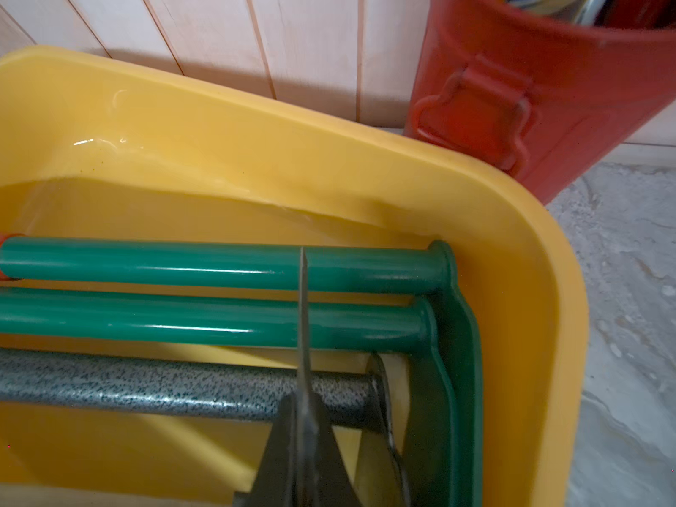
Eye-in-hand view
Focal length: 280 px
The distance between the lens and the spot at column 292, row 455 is 0.063 m.
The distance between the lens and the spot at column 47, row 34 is 0.225 m.
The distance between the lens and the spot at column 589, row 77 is 0.090 m.
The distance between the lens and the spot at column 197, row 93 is 0.140 m.
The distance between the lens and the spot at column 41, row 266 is 0.122 m.
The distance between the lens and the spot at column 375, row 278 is 0.134 m.
